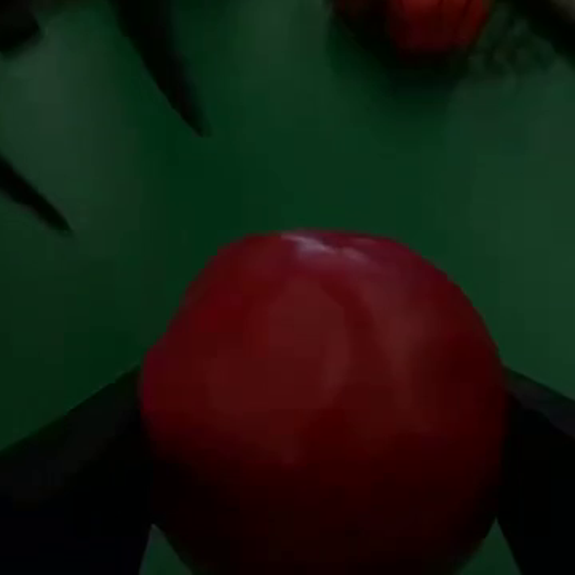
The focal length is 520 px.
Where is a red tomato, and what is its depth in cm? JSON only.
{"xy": [323, 393], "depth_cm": 6.9}
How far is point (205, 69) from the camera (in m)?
0.475
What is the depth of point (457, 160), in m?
0.417
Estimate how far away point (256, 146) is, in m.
0.419
